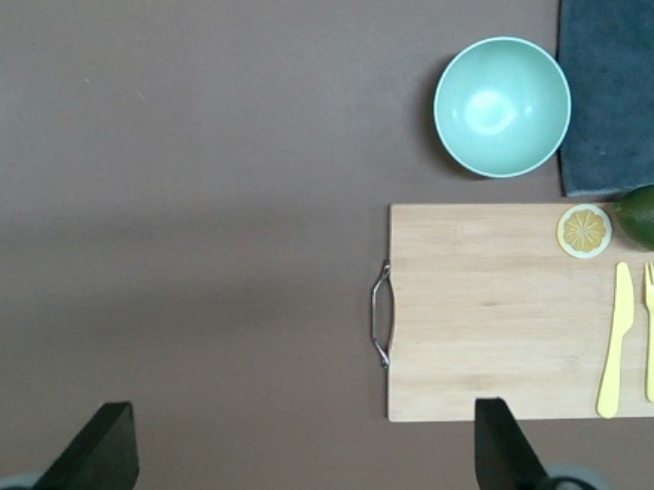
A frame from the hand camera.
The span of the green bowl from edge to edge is 5.2 inches.
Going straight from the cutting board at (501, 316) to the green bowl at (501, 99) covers 9.0 inches.
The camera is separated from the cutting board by 24.2 inches.
